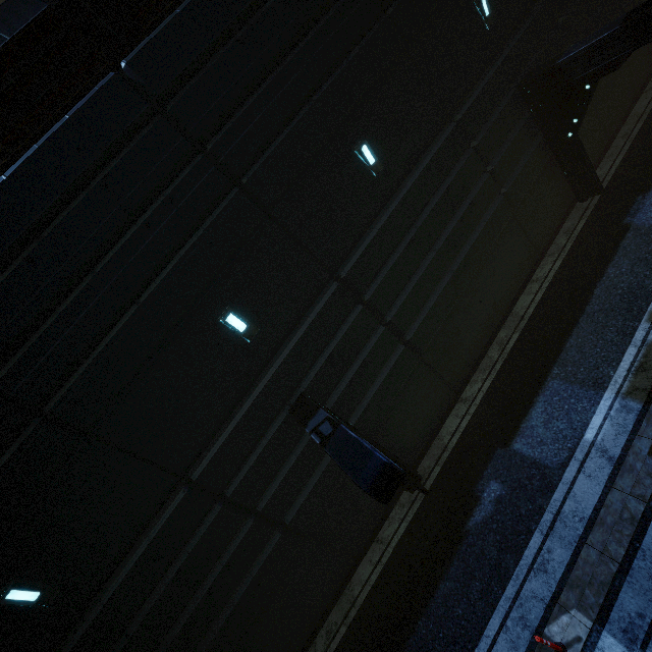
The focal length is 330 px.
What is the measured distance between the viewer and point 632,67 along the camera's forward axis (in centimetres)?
1316

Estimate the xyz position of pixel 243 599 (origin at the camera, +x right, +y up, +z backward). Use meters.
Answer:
(-2.06, -6.86, -8.17)

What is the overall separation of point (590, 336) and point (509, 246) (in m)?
3.93

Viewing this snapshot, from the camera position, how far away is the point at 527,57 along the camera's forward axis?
10352mm

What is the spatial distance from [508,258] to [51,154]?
12.5 metres

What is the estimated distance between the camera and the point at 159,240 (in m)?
6.57

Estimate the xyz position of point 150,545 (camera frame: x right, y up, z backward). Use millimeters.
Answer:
(-3828, -4782, -7102)

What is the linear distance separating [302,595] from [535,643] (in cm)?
571

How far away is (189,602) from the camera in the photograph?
7.77 metres

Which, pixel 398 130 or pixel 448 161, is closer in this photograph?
pixel 398 130

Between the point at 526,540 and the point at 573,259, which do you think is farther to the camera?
the point at 573,259

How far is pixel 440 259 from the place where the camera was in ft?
31.9

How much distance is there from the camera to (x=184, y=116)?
6.54 m

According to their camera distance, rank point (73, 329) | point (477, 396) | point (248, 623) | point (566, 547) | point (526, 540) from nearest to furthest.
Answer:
1. point (73, 329)
2. point (566, 547)
3. point (526, 540)
4. point (248, 623)
5. point (477, 396)

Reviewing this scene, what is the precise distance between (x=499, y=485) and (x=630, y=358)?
14.5 ft

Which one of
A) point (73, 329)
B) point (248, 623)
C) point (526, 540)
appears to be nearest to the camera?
point (73, 329)

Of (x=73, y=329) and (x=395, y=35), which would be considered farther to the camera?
(x=395, y=35)

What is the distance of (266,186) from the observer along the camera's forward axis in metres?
7.35

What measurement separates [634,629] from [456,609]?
3193 millimetres

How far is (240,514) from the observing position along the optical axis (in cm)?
792

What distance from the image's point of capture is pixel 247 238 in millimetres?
7496

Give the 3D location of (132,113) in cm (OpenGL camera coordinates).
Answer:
(-365, 402, -617)

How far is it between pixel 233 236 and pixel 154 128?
2431 mm
